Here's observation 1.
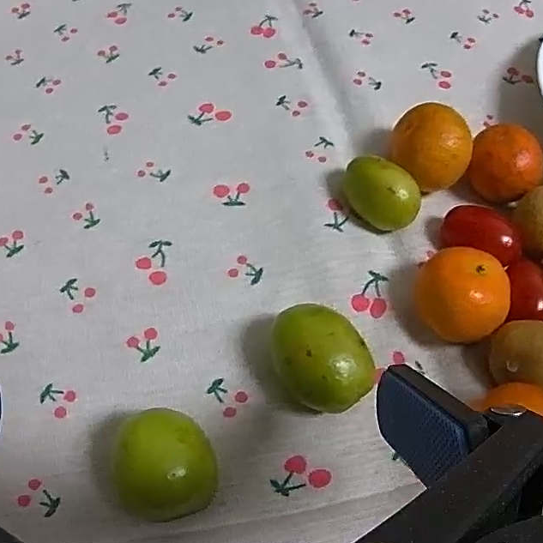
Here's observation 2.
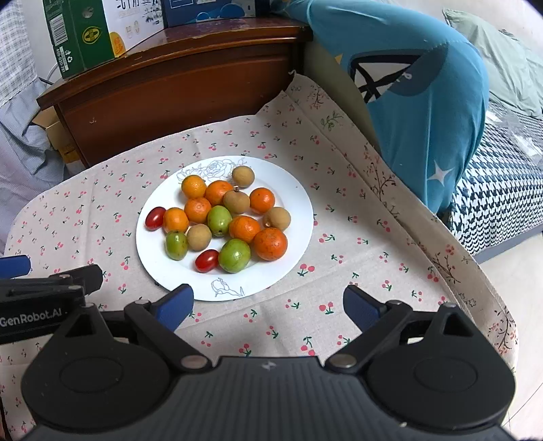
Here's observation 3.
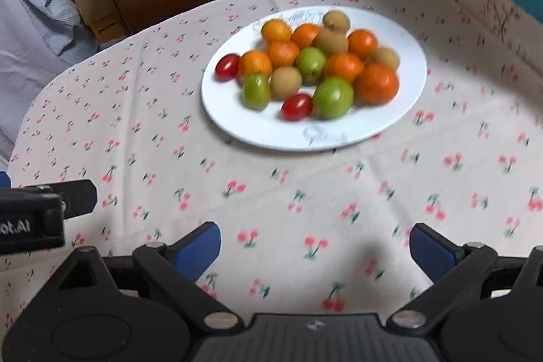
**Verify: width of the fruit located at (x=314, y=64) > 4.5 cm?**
no

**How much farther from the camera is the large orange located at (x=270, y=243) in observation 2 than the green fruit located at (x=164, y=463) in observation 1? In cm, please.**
7.6 cm

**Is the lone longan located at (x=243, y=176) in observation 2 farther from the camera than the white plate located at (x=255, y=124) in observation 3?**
yes

